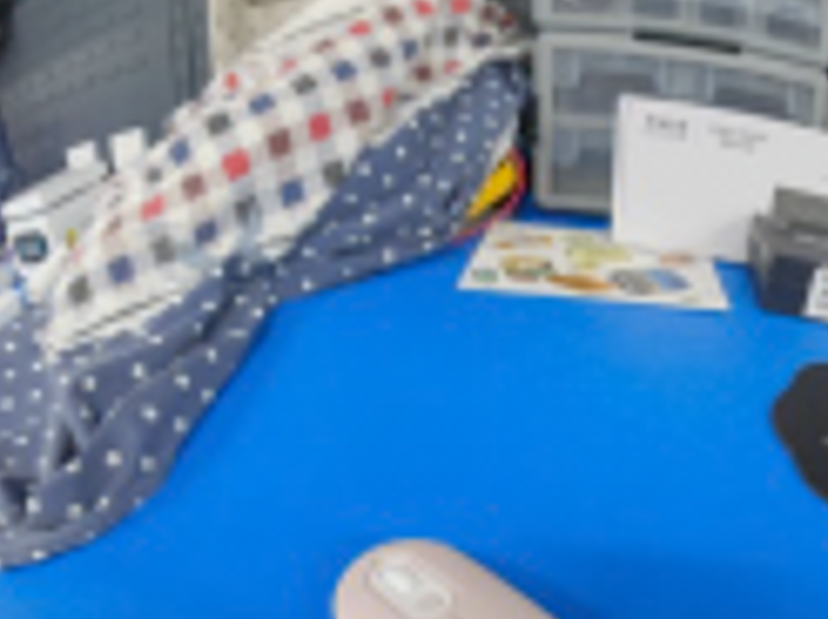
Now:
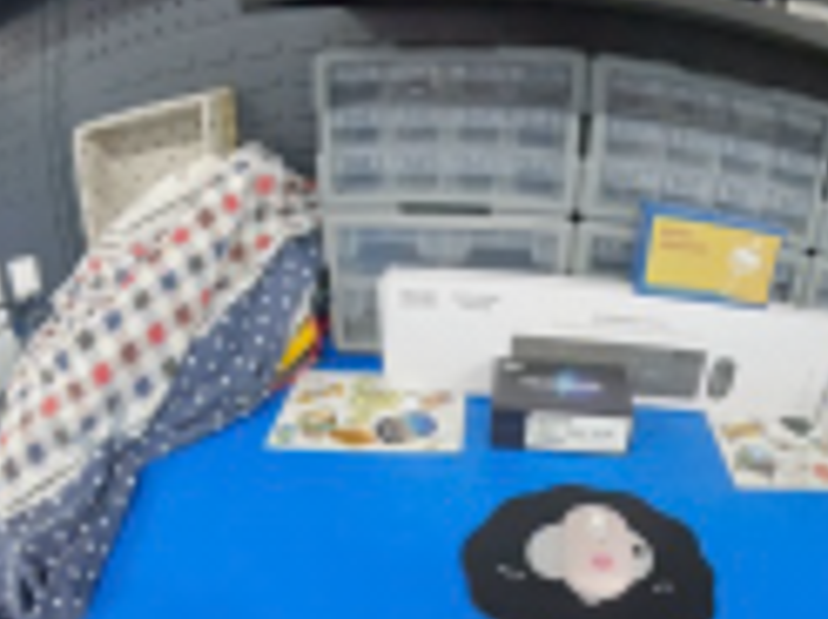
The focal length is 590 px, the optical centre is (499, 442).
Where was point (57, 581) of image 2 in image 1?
[116, 423]
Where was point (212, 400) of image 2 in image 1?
[384, 225]
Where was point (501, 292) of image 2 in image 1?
[766, 131]
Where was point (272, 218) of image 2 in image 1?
[464, 45]
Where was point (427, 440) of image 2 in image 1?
[680, 295]
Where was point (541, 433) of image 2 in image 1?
[826, 297]
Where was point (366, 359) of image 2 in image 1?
[578, 217]
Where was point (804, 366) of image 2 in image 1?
out of view
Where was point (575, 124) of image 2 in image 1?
out of view
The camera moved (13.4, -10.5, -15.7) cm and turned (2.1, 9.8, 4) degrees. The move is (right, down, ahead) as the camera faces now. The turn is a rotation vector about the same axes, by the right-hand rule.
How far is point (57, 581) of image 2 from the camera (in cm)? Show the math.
Match in image 1: (116, 423)
Lens distortion: too large to triangulate
Depth by eye ≈ 38.5 cm
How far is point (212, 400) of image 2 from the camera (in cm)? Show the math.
Match in image 1: (384, 225)
Lens distortion: too large to triangulate
Depth by eye ≈ 59.0 cm
